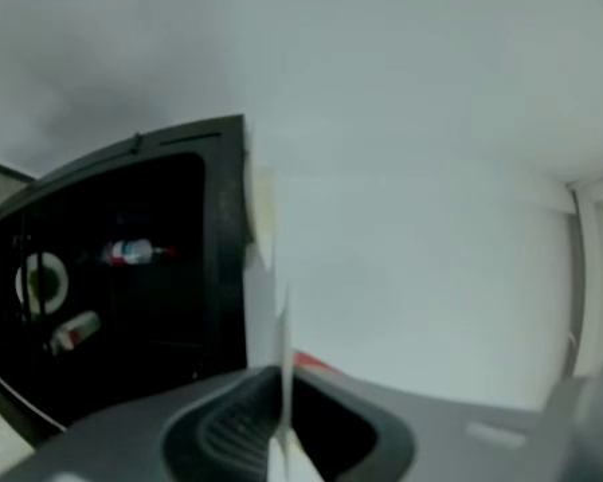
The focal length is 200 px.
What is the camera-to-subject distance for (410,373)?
0.532 meters

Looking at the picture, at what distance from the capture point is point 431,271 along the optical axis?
0.586 m

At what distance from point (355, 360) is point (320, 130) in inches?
27.05

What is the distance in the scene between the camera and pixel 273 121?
0.526 m

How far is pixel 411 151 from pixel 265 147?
469mm

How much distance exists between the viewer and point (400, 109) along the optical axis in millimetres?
485

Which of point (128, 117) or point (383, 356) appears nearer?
point (128, 117)

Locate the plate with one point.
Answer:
(42, 283)

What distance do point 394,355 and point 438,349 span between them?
169 mm

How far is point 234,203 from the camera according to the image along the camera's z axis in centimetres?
15.4

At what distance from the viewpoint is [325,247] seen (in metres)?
0.572

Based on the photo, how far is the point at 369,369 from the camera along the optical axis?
52.9 cm

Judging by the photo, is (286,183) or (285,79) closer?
(285,79)

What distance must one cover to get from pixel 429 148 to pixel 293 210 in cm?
51.6

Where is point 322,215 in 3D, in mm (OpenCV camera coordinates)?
(62, -74, 584)

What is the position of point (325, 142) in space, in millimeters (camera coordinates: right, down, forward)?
(76, -299, 598)

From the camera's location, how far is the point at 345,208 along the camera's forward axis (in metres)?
0.591

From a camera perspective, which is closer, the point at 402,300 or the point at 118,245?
the point at 118,245
